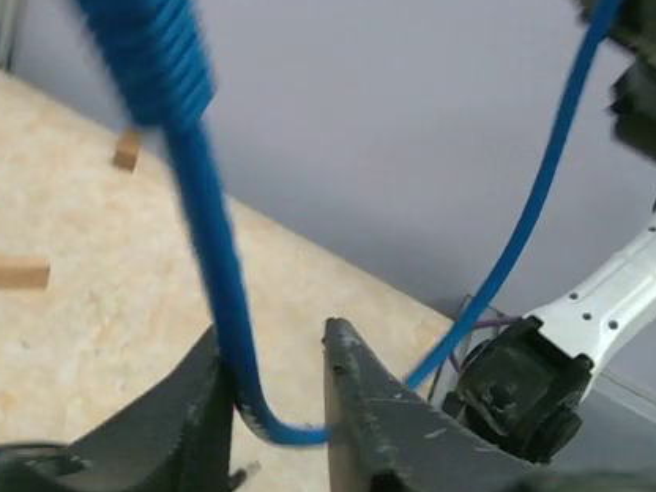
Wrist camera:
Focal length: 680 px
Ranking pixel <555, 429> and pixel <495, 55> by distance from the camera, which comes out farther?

Pixel <495, 55>.

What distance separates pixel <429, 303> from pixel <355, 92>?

About 27.9 cm.

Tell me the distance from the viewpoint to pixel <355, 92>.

About 80.6 cm.

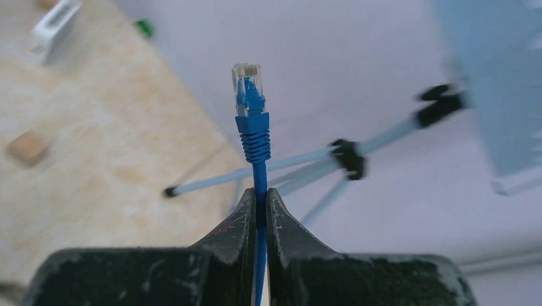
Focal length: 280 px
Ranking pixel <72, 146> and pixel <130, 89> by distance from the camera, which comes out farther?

Pixel <130, 89>.

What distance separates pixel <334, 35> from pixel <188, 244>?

About 46.0 cm.

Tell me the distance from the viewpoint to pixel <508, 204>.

About 52.0 cm.

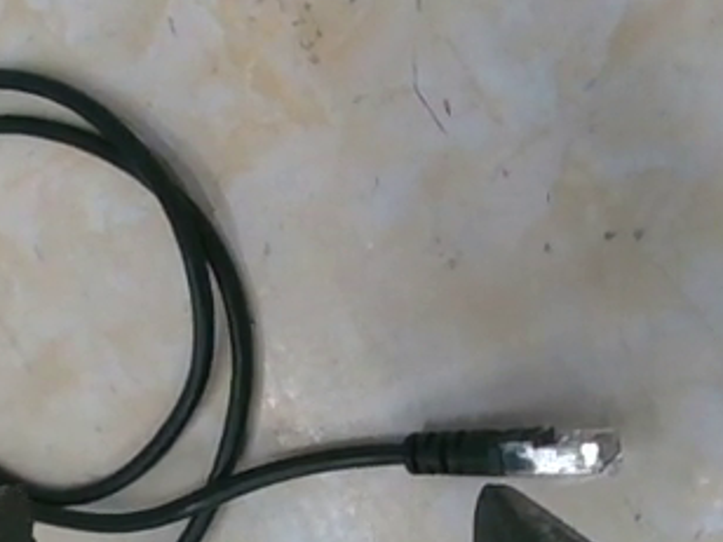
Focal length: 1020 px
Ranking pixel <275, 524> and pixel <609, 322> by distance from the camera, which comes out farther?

Pixel <275, 524>.

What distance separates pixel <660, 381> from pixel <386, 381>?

About 6.0 cm.

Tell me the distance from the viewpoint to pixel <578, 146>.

About 21.1 cm.

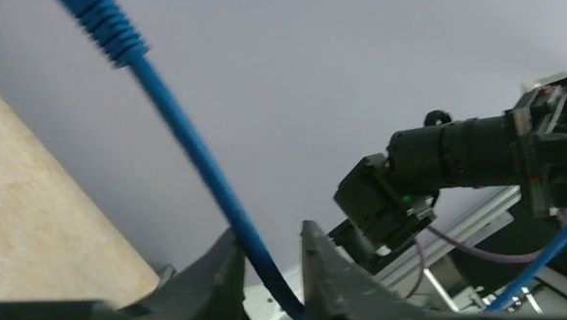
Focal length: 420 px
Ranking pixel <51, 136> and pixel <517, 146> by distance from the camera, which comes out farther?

Pixel <51, 136>.

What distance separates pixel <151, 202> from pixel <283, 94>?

About 31.6 cm.

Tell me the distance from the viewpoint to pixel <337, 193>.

About 41.8 cm.

